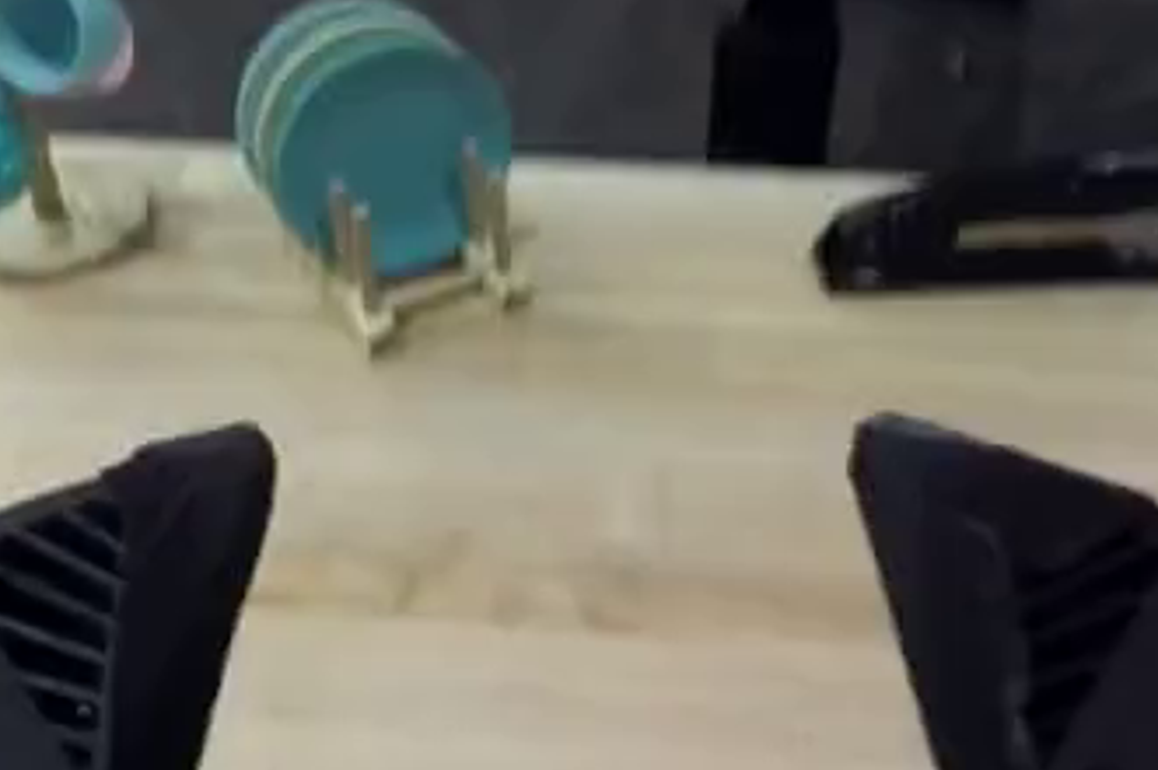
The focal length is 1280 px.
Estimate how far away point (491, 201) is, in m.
0.596
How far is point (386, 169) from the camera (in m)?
0.580
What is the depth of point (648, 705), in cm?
44.3
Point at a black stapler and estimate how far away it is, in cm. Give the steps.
Location: (1040, 222)
Edges: (1002, 171), (1006, 286)
Span in the image = sqrt((1006 - 1002)**2 + (286 - 171)**2) = 115 px
Actual span ~ 5.5 cm
Depth = focal length * actual span / span in the image = 1280 * 5.5 / 115 = 61.2 cm
